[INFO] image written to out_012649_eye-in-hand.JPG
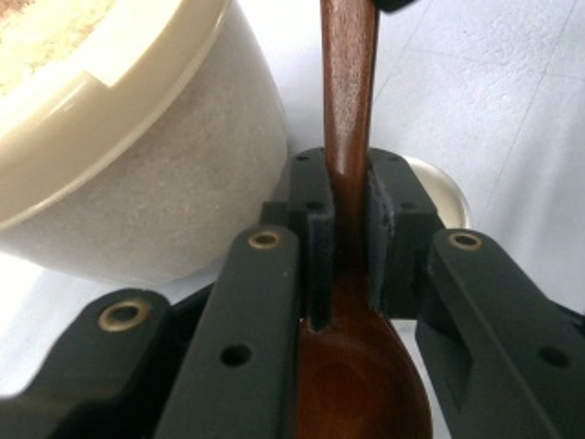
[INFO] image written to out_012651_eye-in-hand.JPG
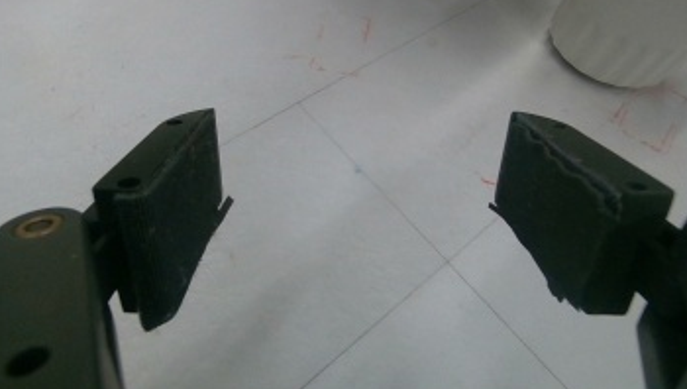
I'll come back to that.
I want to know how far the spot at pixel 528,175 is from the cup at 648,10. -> 125 mm
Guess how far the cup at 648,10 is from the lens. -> 169 mm
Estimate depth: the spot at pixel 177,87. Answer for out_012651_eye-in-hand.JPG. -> 185 mm
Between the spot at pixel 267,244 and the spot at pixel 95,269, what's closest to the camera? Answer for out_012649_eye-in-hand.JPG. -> The spot at pixel 267,244
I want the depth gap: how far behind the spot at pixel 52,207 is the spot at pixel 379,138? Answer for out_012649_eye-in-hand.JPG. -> 108 mm
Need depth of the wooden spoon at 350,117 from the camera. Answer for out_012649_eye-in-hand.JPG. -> 98 mm
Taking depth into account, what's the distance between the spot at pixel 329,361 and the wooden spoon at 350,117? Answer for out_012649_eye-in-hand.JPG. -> 61 mm
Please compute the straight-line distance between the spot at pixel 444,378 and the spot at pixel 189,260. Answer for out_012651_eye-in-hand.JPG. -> 92 mm
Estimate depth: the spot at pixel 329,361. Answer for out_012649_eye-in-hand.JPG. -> 98 mm
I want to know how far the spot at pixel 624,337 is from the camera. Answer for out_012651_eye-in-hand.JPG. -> 151 mm
